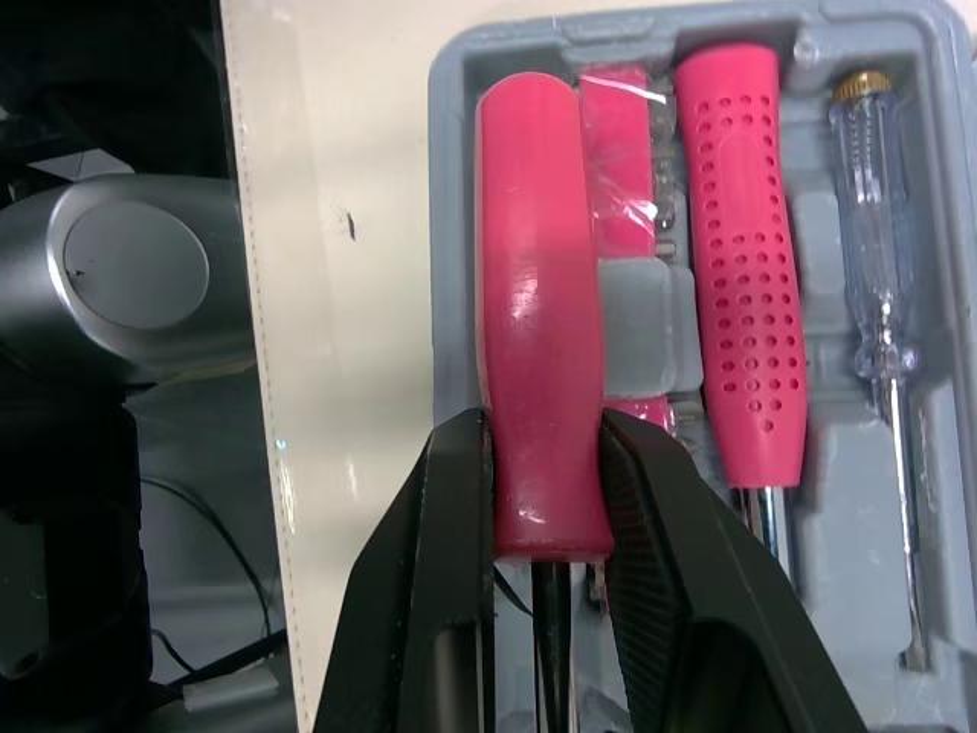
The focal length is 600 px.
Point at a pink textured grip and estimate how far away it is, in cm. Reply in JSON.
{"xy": [751, 329], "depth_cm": 12.8}
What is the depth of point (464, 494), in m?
0.072
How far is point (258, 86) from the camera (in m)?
0.170
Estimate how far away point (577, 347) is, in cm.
8.9
